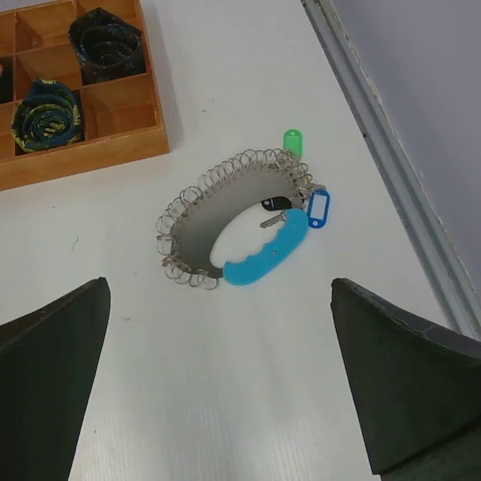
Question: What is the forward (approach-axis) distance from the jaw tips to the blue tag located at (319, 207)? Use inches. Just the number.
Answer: 9.0

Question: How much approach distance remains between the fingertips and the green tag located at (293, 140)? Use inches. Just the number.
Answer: 12.6

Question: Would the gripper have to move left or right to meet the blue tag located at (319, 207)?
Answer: right

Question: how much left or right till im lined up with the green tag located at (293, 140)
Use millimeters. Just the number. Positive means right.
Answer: 88

